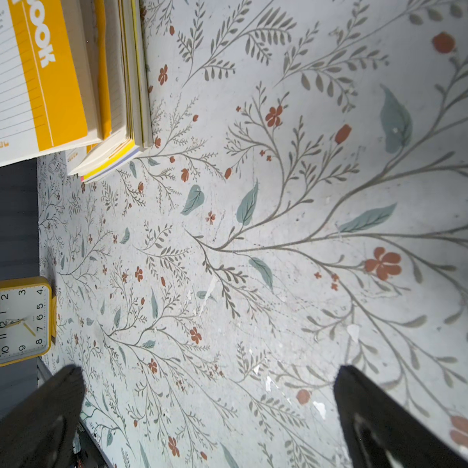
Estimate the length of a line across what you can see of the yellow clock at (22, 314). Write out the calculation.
Physical size ≈ 15.6 cm
Endpoints: (22, 278), (24, 360)
Size in the image = √((24 − 22)² + (360 − 278)²) = 82 px
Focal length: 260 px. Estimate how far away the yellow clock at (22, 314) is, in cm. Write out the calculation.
Depth = focal length × physical size ÷ size in the image = 260 × 15.6 ÷ 82 = 49.5 cm
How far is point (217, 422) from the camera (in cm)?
22.5
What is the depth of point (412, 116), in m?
0.13
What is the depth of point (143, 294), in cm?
30.3
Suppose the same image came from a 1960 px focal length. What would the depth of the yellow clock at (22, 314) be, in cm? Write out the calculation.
Depth = focal length × physical size ÷ size in the image = 1960 × 15.6 ÷ 82 = 372.9 cm
